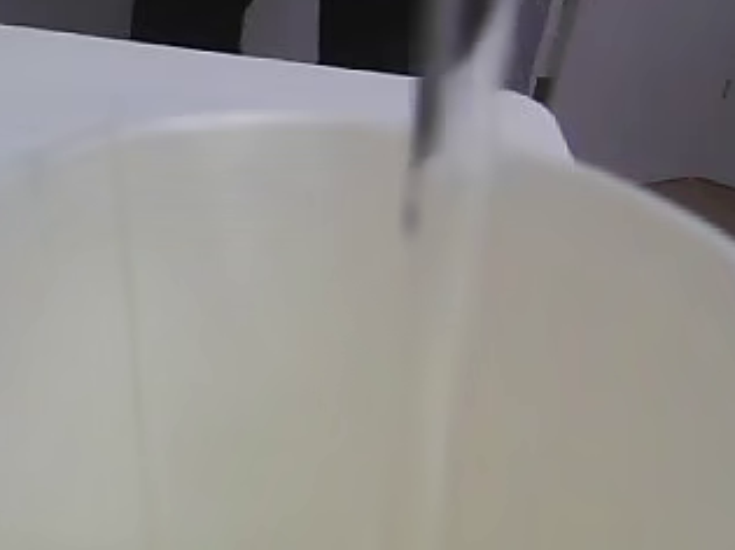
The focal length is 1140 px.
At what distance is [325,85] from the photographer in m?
0.534

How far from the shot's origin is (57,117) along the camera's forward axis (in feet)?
1.515

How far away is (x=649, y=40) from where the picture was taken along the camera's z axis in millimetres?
2155

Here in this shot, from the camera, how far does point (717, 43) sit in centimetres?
219.9

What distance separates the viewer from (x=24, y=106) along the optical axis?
1.528 feet

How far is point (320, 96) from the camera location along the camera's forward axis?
0.522m

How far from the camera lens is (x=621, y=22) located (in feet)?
6.945
